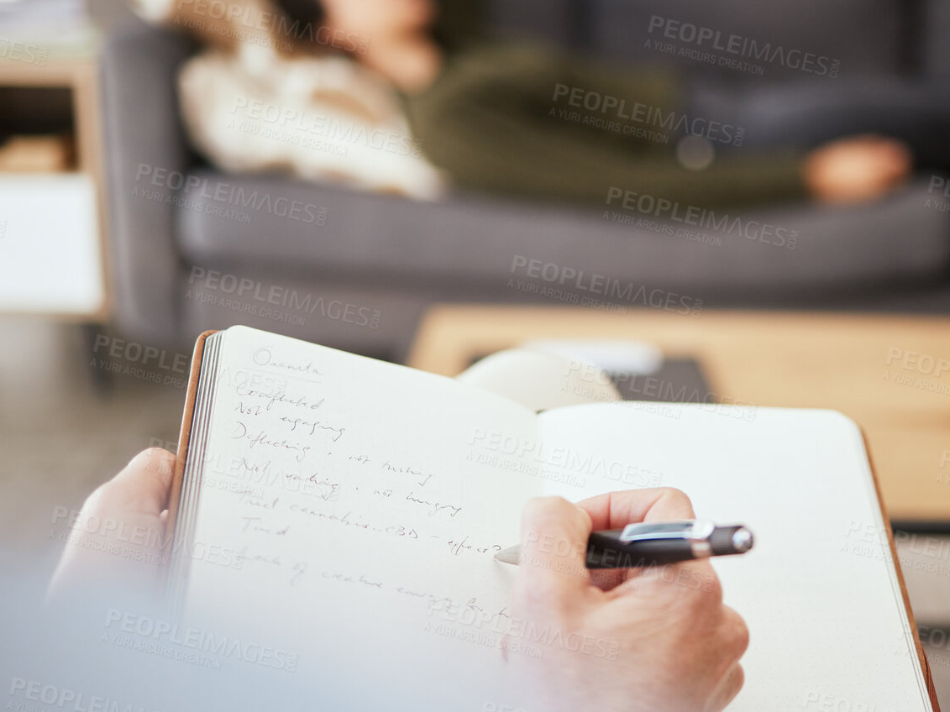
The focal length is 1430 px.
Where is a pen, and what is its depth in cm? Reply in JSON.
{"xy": [655, 543], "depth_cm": 80.7}
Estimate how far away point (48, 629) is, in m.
0.737
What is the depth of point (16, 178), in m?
1.954
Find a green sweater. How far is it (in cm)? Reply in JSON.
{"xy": [575, 142], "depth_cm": 201.7}
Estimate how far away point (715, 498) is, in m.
0.861
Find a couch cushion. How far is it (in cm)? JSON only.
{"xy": [555, 241], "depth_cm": 190.3}
